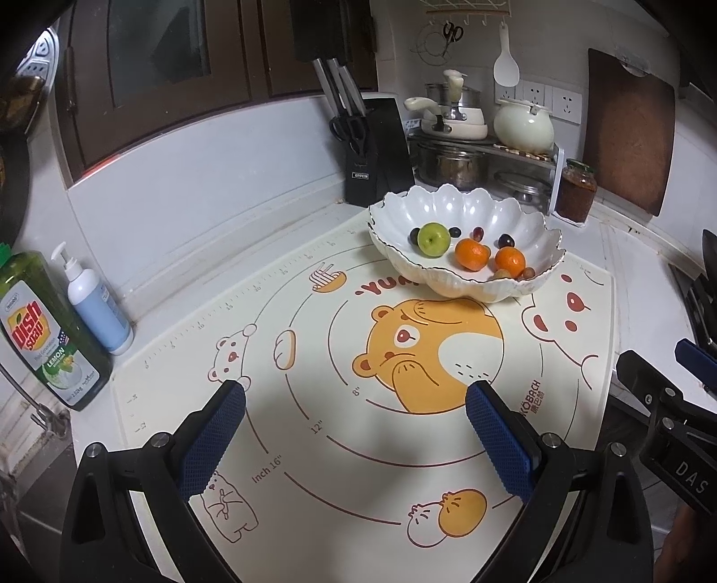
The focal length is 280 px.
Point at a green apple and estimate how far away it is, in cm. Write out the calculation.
Pixel: (433, 239)
Endpoints: (416, 240), (451, 240)
Size in the image = 451 − 416 = 35 px
Actual size ≈ 4.9 cm
Distance = focal length × actual size / size in the image = 280 × 4.9 / 35 = 39.2 cm
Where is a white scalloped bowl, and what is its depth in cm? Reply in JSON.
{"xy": [493, 215], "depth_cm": 42.7}
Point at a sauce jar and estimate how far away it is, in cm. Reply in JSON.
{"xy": [578, 189], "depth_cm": 43.2}
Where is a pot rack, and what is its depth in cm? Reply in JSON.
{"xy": [511, 152], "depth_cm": 48.2}
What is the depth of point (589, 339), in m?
0.25
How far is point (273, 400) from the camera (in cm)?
24.8
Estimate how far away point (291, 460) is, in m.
0.20
